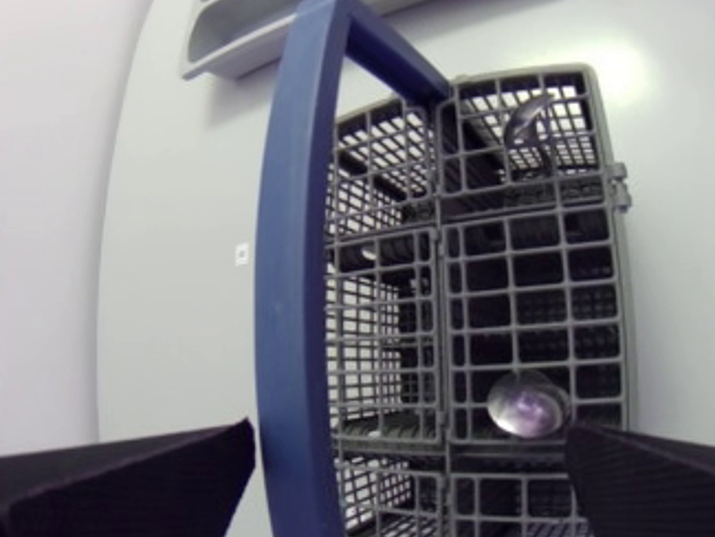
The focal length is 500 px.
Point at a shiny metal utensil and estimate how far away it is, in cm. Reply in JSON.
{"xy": [529, 403], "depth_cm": 17.2}
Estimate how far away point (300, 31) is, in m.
0.13
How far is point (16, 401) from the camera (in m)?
0.42
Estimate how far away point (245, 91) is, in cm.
44.3
